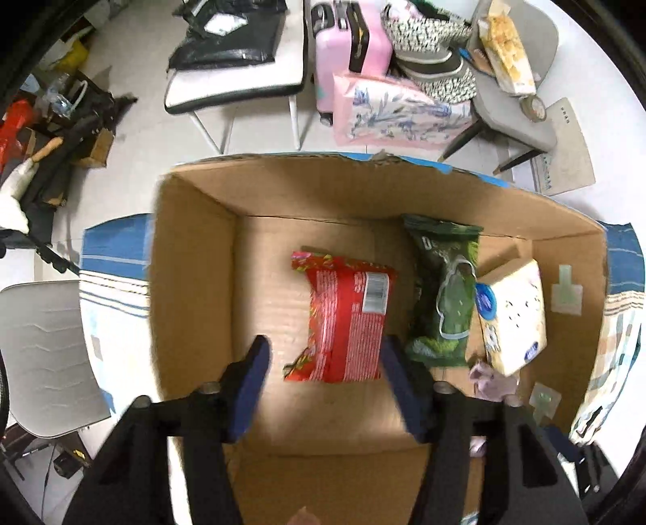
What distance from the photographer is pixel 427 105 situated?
1.939 ft

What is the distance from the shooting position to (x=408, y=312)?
0.676ft

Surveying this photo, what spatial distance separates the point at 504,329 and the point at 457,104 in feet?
2.537

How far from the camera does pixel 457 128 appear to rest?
698 mm

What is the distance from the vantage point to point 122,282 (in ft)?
0.641

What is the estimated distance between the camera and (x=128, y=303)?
0.640 ft

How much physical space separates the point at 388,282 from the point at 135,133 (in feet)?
4.888

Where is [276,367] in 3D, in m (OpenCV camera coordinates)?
(-0.043, 0.081, 0.202)

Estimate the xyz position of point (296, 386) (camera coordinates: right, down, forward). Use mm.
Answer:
(-25, 99, 204)

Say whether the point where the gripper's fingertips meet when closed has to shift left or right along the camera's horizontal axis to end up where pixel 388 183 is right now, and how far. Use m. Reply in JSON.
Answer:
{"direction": "right", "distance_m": 0.032}

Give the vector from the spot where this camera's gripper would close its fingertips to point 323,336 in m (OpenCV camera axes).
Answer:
(-0.001, 0.008, 0.036)

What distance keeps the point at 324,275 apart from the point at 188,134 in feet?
3.813

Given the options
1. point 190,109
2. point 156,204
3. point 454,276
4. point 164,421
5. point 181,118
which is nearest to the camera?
point 164,421

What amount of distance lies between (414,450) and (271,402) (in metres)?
0.163

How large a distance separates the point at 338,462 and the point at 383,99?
2.719 ft

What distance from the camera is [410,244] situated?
20.4 centimetres

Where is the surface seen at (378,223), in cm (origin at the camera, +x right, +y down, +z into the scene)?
(4.5, -4.3, 20.2)

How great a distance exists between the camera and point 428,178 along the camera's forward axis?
10.5cm

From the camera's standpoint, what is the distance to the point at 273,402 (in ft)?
0.665

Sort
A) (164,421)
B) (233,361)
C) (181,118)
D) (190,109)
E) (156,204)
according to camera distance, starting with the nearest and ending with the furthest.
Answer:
(164,421)
(156,204)
(233,361)
(190,109)
(181,118)

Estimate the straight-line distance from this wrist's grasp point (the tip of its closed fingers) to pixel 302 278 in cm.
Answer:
7.9

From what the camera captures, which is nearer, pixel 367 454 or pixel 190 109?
pixel 367 454

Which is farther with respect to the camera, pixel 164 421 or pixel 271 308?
pixel 271 308

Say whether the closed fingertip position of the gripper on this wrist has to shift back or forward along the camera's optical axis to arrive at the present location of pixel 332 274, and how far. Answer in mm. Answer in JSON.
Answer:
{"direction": "forward", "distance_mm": 41}

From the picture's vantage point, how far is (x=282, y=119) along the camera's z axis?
89.9cm

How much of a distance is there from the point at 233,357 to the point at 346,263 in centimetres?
12.6

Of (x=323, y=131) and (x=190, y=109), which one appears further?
(x=323, y=131)
